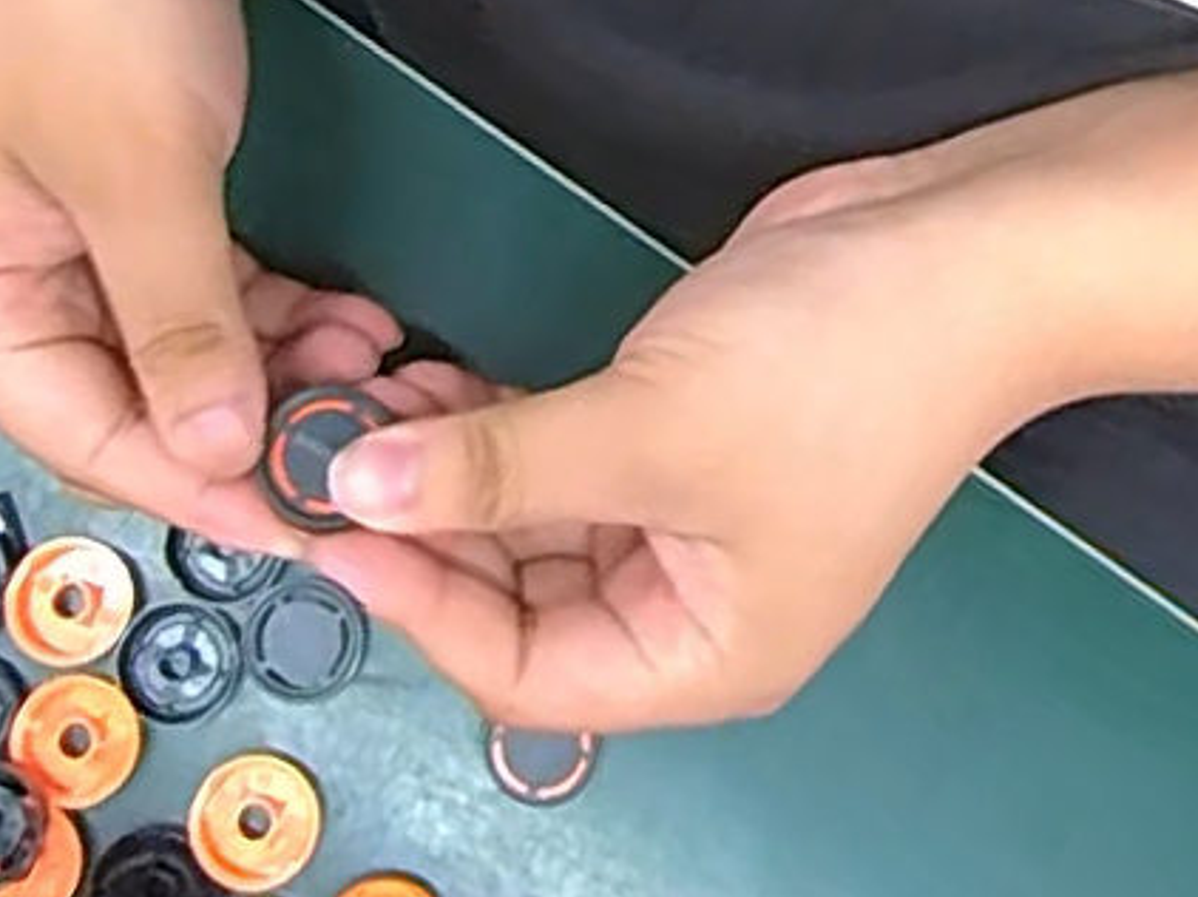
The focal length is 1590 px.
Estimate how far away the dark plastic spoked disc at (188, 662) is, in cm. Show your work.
Opposite edges: (118, 665), (243, 665)
Actual size ≈ 2.7 cm
Size in the image = 243 - 118 = 125 px
Distance from the camera = focal length · actual size / size in the image = 1590 · 2.7 / 125 = 34.3 cm
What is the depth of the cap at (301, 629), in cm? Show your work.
Opposite edges: (309, 574), (309, 701)
Actual size ≈ 2.7 cm
Size in the image = 701 - 574 = 127 px
Distance from the camera = focal length · actual size / size in the image = 1590 · 2.7 / 127 = 33.8 cm
